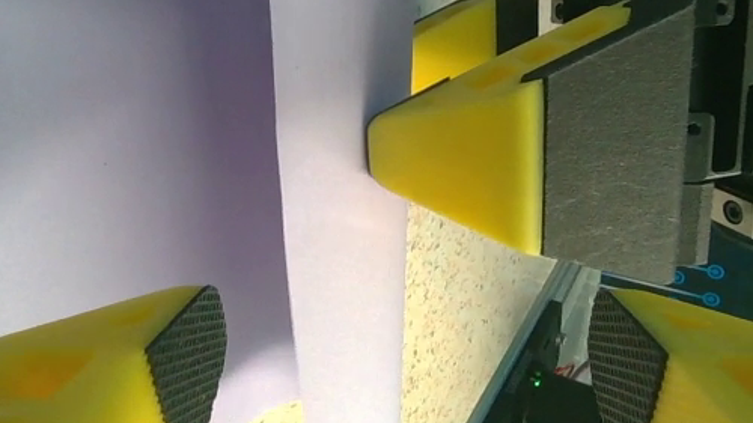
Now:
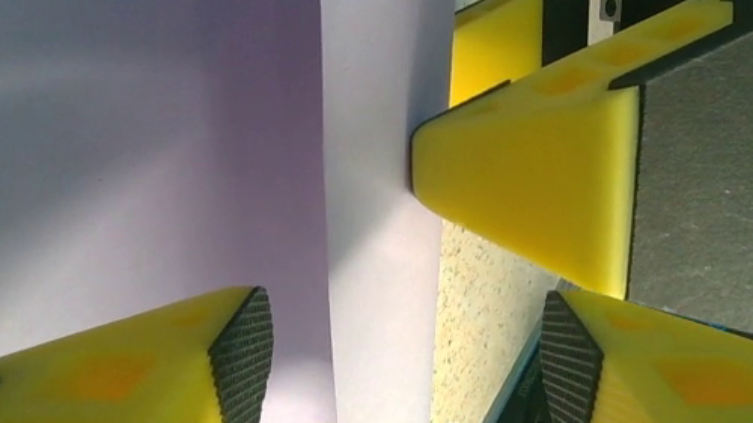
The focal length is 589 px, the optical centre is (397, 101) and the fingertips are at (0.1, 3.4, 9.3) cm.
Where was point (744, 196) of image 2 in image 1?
[637, 167]
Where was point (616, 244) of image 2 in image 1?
[531, 209]
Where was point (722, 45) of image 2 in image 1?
[610, 45]
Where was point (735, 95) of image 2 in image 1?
[624, 85]
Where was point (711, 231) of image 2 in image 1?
[611, 196]
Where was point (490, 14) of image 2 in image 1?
[448, 20]
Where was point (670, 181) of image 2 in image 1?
[573, 156]
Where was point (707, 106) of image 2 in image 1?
[600, 94]
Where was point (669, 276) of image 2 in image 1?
[577, 234]
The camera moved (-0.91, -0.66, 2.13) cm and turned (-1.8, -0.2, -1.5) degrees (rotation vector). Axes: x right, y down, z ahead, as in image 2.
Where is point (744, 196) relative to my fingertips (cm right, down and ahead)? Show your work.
Same point in image 1: (637, 167)
Lens distortion: small
With the camera's turn undone = (637, 167) rotated by (1.8, 0.2, 1.5) degrees = (637, 155)
Parallax in x = 637 - 744 = -107 px
Pixels from centre = 637 - 397 = 240 px
Depth = (focal length * move right - pixels from centre * move ahead) / parallax = (589 * (-0.91) - 240 * 2.13) / (-107) = (-535.99 - 511.2) / (-107) = -1047.19 / (-107) = 9.8 cm
Right of the camera = (x - centre x) * depth / focal length = (744 - 397) * 9.8 / 589 = 5.8 cm
Down from the camera = (y - centre y) * depth / focal length = (196 - 101) * 9.8 / 589 = 1.6 cm
Offset = (right, down, depth) - fingertips = (5.8, 1.6, 9.8) - (0.1, 3.4, 9.3) = (5.7, -1.8, 0.5) cm
Between the fingers? no
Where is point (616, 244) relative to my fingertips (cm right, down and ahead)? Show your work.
Same point in image 1: (531, 209)
Lens distortion: small
With the camera's turn undone = (531, 209) rotated by (1.8, 0.2, 1.5) degrees = (530, 194)
Parallax in x = 530 - 616 = -86 px
Pixels from centre = 530 - 397 = 133 px
Depth = (focal length * move right - pixels from centre * move ahead) / parallax = (589 * (-0.91) - 133 * 2.13) / (-86) = (-535.99 - 283.29) / (-86) = -819.28 / (-86) = 9.5 cm
Right of the camera = (x - centre x) * depth / focal length = (616 - 397) * 9.5 / 589 = 3.5 cm
Down from the camera = (y - centre y) * depth / focal length = (244 - 101) * 9.5 / 589 = 2.3 cm
Offset = (right, down, depth) - fingertips = (3.5, 2.3, 9.5) - (0.1, 3.4, 9.3) = (3.4, -1.1, 0.2) cm
Between the fingers? maybe
